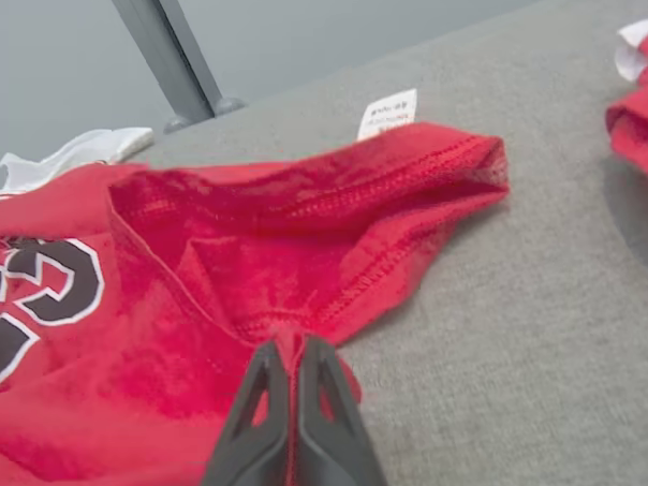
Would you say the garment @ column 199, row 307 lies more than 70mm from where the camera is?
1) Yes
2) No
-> 1) Yes
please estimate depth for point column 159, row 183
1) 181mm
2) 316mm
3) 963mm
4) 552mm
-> 1) 181mm
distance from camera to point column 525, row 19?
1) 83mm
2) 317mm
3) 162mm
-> 2) 317mm
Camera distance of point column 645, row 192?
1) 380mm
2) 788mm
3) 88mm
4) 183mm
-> 4) 183mm
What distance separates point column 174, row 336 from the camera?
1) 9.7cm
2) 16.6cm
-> 2) 16.6cm
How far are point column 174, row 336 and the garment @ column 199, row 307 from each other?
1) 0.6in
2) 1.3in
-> 1) 0.6in
